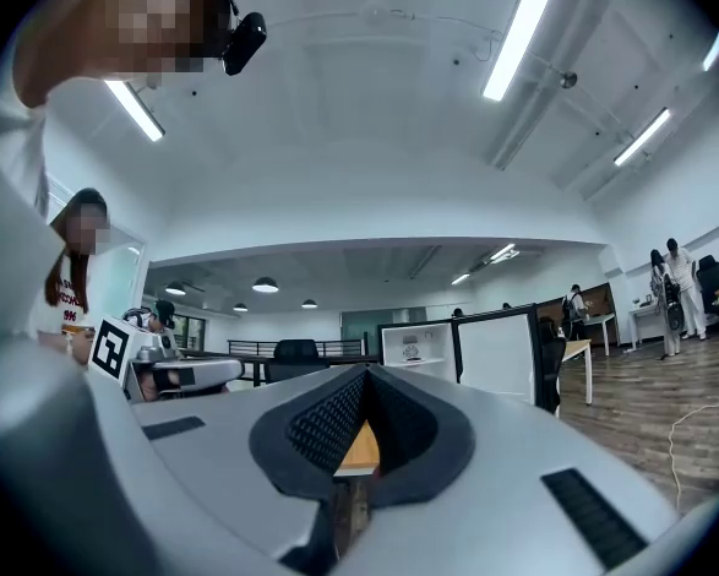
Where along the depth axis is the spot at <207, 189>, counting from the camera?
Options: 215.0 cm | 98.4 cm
215.0 cm
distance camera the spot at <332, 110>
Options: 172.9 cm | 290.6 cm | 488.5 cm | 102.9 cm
172.9 cm
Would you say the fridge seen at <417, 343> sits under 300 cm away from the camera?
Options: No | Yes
Yes
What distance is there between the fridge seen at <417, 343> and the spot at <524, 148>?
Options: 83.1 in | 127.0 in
127.0 in
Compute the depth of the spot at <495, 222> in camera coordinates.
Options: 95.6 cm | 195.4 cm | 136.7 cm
195.4 cm
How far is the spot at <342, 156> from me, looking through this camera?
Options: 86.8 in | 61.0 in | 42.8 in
86.8 in
